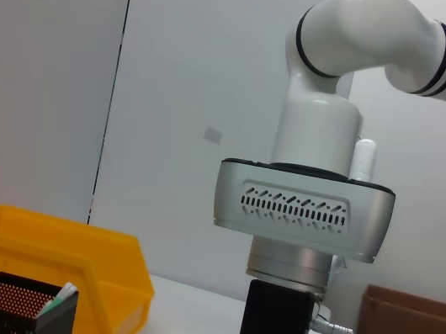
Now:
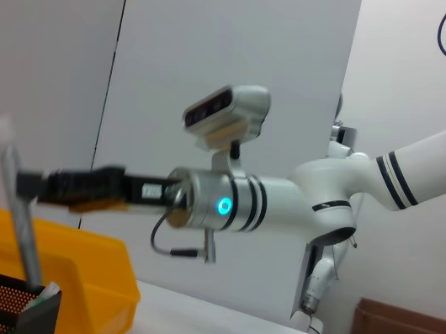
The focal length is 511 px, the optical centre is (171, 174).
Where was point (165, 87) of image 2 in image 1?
[172, 78]
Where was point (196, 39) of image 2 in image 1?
[203, 29]
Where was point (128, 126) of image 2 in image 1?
[135, 118]
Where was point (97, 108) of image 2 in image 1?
[104, 101]
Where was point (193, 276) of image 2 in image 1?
[205, 269]
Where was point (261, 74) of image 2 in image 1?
[270, 63]
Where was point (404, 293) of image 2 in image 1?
[412, 279]
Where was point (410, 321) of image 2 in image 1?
[418, 307]
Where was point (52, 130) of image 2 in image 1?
[60, 125]
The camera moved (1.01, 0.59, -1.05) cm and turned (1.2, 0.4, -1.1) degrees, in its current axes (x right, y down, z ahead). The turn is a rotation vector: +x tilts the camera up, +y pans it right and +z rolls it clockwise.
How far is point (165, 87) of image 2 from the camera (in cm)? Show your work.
Same point in image 1: (172, 78)
Lens distortion: small
With the camera's turn undone = (172, 78) rotated by (-1.2, -0.4, 1.1) degrees = (170, 89)
Shift in x = 170 - 165 = 5 px, too small to triangulate
Depth: about 90.0 cm
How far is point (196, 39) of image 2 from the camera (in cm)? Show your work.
Same point in image 1: (203, 29)
Lens distortion: small
With the camera's turn undone = (203, 29) rotated by (-1.2, -0.4, 1.1) degrees = (202, 41)
Shift in x = 202 - 196 = 6 px, too small to triangulate
Depth: about 88.5 cm
